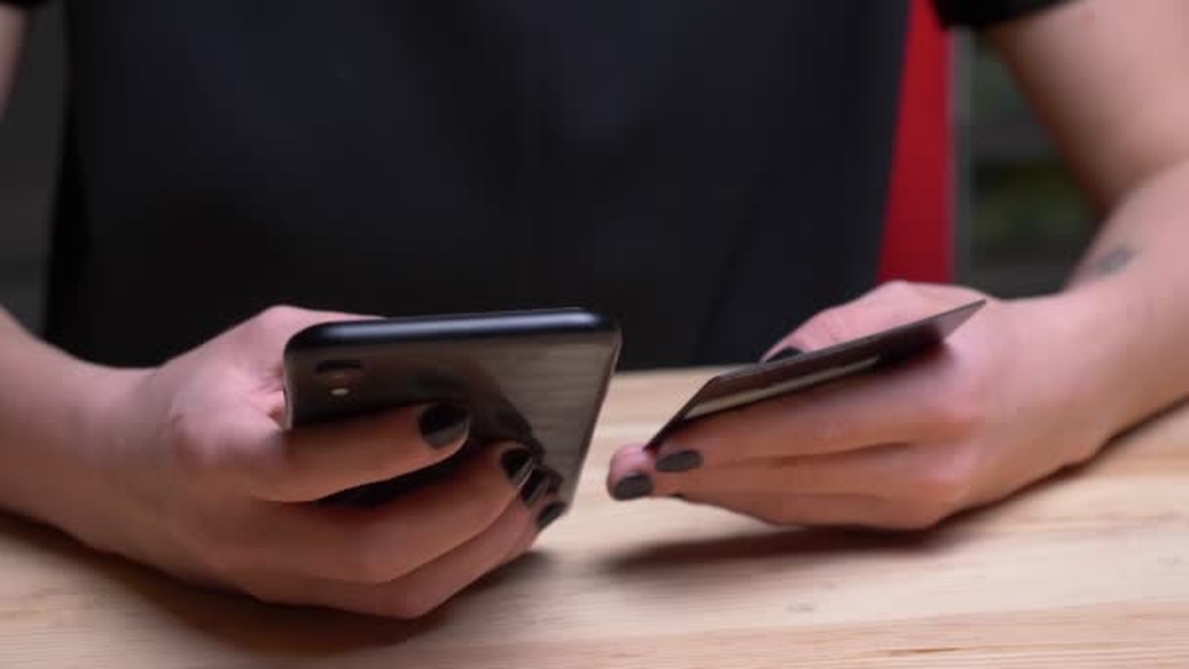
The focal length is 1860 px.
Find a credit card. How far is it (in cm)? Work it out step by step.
Pixel: (816, 366)
Opposite edges: (648, 445), (984, 304)
Size in the image = √((984 - 648)² + (445 - 304)²) = 364 px
Physical size ≈ 8.2 cm
Distance = focal length · physical size / size in the image = 1860 · 8.2 / 364 = 41.9 cm
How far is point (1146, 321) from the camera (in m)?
0.51
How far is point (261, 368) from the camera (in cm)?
40.8
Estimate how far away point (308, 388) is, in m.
0.36
